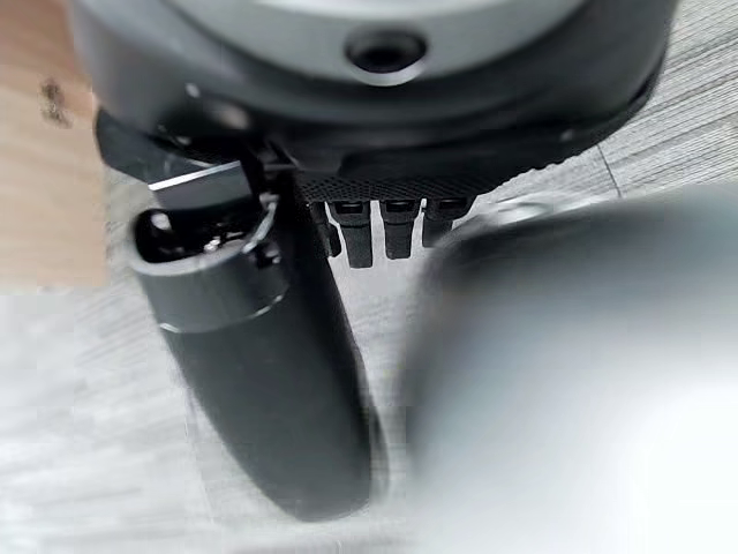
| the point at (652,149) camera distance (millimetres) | 480 |
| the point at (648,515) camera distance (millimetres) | 64 |
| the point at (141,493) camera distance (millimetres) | 858 |
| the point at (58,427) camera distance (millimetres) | 979 |
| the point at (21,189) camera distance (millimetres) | 721 |
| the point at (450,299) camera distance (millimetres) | 106 |
